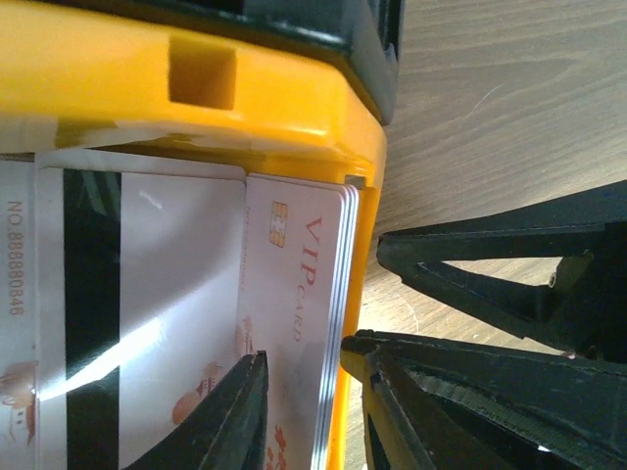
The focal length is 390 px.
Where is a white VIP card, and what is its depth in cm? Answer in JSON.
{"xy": [140, 250], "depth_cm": 9.9}
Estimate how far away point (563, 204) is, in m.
0.106
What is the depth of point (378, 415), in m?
0.078
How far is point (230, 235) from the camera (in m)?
0.112
